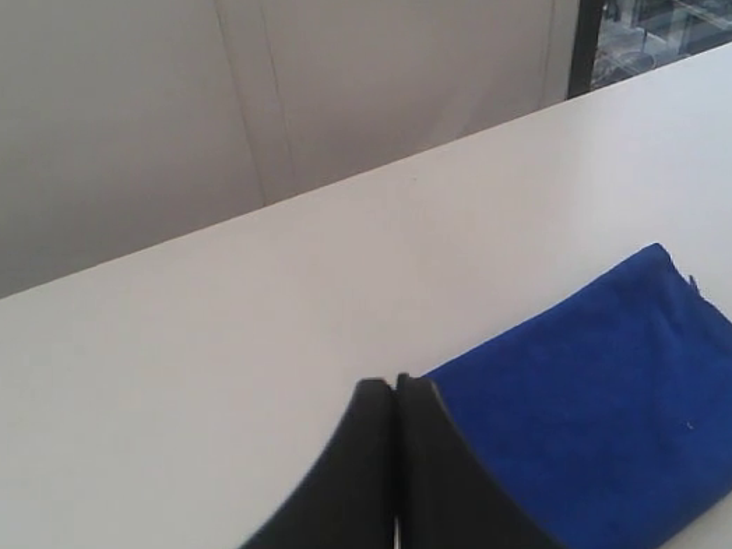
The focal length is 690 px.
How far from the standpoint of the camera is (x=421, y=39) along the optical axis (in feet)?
2.669

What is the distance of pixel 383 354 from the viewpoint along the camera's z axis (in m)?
0.575

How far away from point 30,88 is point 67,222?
151mm

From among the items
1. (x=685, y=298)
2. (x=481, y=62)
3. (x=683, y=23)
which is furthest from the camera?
(x=683, y=23)

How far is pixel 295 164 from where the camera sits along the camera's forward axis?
2.729 ft

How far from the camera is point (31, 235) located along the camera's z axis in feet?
2.394

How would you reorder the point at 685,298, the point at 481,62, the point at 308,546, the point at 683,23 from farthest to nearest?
the point at 683,23 > the point at 481,62 > the point at 685,298 > the point at 308,546

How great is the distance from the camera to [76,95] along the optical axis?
0.666 metres

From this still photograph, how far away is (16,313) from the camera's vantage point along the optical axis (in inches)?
25.94

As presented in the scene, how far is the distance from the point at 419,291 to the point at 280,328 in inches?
5.14

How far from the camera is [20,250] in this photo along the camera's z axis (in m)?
0.734

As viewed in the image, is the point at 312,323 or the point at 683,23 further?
the point at 683,23

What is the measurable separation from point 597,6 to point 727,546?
2.384ft

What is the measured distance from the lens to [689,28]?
2317 mm

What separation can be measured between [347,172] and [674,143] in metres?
0.391

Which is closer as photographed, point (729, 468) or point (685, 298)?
point (729, 468)

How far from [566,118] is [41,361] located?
637mm

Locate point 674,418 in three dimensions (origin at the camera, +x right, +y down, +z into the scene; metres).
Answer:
(0.216, 0.100, 0.484)

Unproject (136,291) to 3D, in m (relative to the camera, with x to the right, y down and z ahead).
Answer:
(-0.219, 0.016, 0.667)

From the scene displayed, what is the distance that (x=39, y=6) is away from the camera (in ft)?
1.990

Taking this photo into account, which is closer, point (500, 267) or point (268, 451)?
point (268, 451)

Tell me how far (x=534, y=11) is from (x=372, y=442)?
886 millimetres

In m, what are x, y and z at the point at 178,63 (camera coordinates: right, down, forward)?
(-0.189, -0.212, 0.691)
